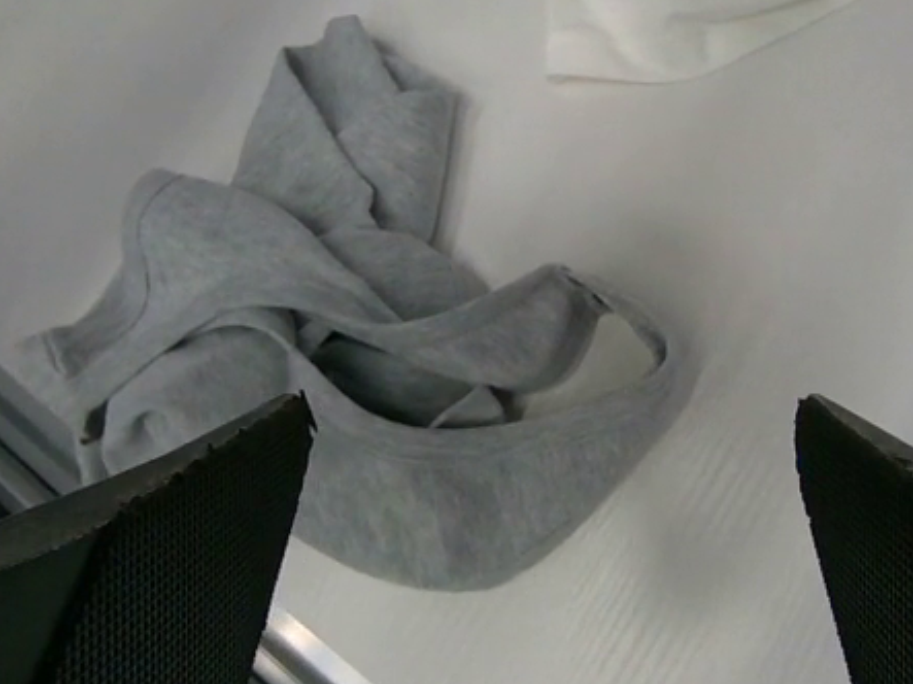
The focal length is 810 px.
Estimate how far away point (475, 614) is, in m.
0.313
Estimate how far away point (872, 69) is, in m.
0.323
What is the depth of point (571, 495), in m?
0.297
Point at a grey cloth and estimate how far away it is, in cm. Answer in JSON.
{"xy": [285, 279], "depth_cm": 30.4}
